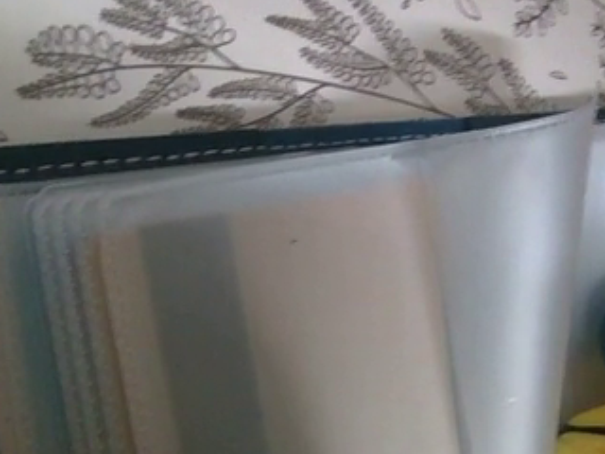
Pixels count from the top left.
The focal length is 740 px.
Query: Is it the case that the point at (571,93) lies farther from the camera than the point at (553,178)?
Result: Yes
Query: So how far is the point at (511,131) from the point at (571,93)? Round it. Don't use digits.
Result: Four centimetres
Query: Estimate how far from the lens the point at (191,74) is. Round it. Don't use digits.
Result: Eleven centimetres
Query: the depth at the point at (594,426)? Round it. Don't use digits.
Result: Fifteen centimetres
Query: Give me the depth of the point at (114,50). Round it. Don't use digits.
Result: Eleven centimetres
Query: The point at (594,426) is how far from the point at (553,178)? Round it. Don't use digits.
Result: Five centimetres
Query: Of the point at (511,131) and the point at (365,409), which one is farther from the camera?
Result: The point at (511,131)
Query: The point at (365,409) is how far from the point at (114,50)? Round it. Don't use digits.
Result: Six centimetres
